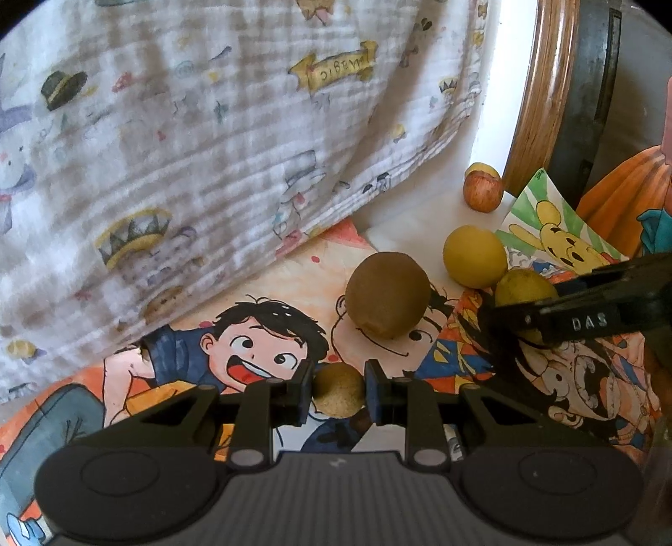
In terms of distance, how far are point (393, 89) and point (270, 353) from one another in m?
0.227

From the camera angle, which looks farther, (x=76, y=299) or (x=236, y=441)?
(x=76, y=299)

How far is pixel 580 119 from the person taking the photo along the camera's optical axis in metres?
0.459

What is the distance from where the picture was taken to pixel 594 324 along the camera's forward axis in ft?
0.387

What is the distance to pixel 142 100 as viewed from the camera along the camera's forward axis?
3.31 inches

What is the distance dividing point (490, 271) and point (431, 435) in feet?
0.694

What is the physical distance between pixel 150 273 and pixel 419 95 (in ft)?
0.863

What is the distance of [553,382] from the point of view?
7.53 inches

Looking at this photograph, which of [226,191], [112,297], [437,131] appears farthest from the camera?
[437,131]

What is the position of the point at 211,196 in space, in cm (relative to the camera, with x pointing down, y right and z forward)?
(-4.6, -6.1, 13.6)

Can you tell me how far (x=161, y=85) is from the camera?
0.087 m

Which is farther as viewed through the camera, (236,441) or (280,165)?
(280,165)

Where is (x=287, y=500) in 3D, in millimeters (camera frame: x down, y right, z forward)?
(38, -9, 47)

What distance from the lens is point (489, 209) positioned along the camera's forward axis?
412 mm

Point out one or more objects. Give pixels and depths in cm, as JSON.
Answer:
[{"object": "printed muslin cloth", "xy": [189, 139], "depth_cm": 11.0}, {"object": "brown kiwi-like fruit", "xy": [387, 294], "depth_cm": 19.5}, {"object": "pear", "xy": [523, 286], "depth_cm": 20.3}, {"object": "red apple", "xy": [483, 191], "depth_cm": 39.6}, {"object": "round yellow fruit", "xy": [475, 256], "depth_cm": 24.4}, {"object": "small tan round fruit", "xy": [338, 395], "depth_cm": 12.9}]

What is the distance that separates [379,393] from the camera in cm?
10.4

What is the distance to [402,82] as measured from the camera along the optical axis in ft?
0.726

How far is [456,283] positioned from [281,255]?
15.9cm
